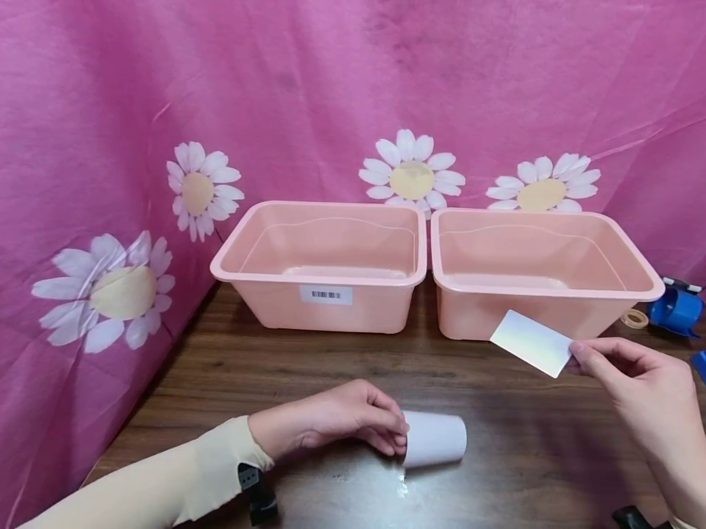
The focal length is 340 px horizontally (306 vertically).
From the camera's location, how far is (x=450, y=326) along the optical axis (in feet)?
1.820

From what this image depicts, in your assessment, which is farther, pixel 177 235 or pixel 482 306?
pixel 177 235

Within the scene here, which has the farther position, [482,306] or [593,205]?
[593,205]

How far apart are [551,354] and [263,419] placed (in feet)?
1.060

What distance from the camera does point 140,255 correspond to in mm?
451

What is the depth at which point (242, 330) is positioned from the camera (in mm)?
648

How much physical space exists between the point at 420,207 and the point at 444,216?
0.050m

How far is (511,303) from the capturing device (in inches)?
18.54

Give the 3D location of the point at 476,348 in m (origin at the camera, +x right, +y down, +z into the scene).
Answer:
(0.215, 0.163, 0.567)

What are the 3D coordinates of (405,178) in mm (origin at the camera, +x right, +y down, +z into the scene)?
(92, -165, 584)

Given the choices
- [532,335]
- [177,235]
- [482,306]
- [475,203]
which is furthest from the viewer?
[475,203]

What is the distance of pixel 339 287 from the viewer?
51.7 cm

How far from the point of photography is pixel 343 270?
0.748 metres

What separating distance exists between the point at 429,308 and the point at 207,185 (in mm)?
470

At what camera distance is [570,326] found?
1.585 ft

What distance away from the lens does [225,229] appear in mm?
698

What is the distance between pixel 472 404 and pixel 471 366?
0.073 m

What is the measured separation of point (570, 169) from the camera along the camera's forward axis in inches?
19.91

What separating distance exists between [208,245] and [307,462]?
1.430 ft

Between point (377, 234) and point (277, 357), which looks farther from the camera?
point (377, 234)

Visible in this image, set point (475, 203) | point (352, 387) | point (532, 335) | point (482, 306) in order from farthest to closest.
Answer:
point (475, 203)
point (482, 306)
point (352, 387)
point (532, 335)

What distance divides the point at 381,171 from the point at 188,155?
304 mm

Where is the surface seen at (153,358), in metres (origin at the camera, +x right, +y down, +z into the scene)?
(-0.304, 0.161, 0.561)
